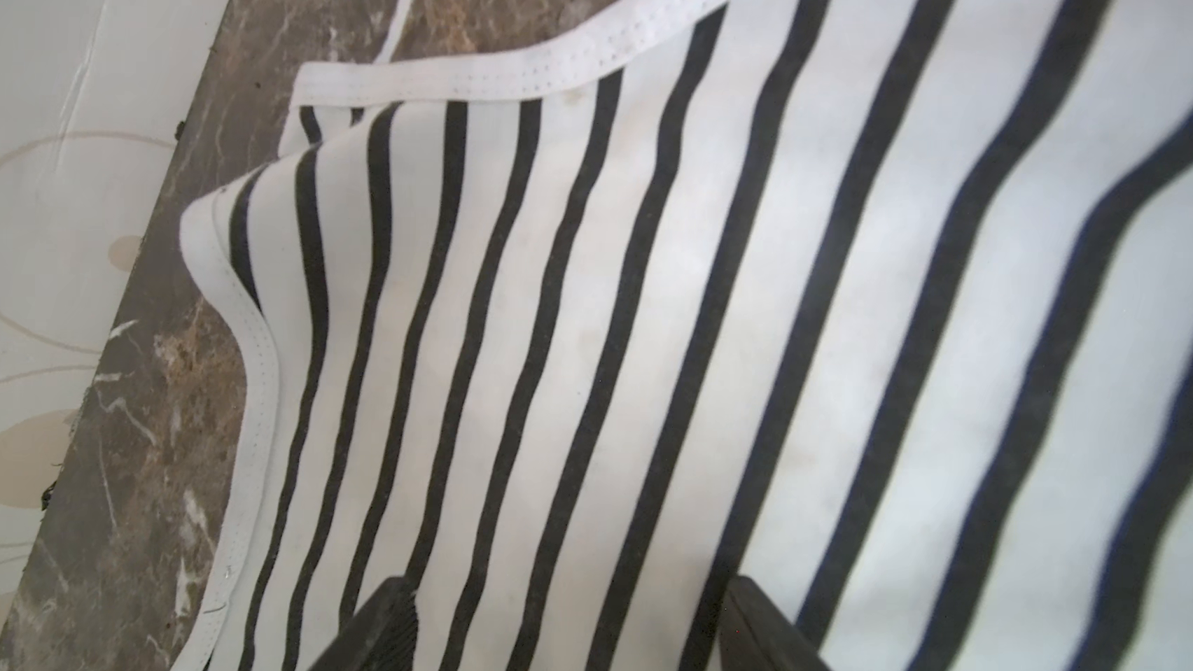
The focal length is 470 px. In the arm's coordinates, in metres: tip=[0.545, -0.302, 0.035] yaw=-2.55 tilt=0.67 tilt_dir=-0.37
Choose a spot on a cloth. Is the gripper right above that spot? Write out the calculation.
Cloth: at (766, 281)
Going straight down, the gripper lands at: (595, 569)
Gap right in the image ≈ 0.038 m
Gap up in the image ≈ 0.061 m
Image right, in the arm's axes = (cos(yaw), sin(yaw)) = (cos(-2.55), sin(-2.55)) = (-0.830, -0.558)
Image up, in the arm's axes = (-sin(yaw), cos(yaw)) = (0.558, -0.830)
Move = gap right · image right + gap up · image up = 0.038 · (-0.830, -0.558) + 0.061 · (0.558, -0.830) = (0.002, -0.072) m
New position = tip + move = (0.545, -0.302) + (0.002, -0.072) = (0.547, -0.374) m
Length of the move = √(0.002² + (-0.072)²) = 0.072 m
Lined up (within 0.02 m)? 0.072 ≥ 0.02, so no
